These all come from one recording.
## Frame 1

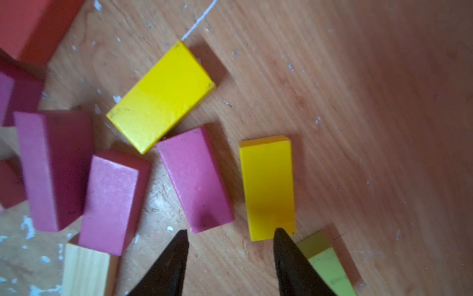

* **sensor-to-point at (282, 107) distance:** 10.9 centimetres
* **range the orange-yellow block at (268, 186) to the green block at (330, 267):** 7.2 centimetres
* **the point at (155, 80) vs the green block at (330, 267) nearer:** The point at (155, 80)
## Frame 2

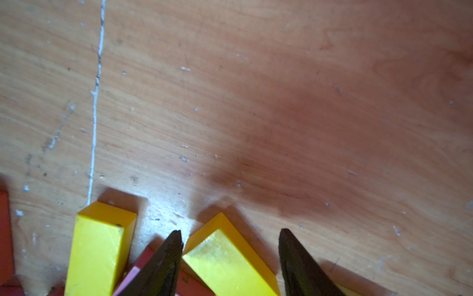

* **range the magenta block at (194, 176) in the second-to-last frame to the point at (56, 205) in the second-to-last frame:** 7.5 centimetres
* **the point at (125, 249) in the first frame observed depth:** 11.4 centimetres
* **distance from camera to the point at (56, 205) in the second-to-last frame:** 9.0 centimetres
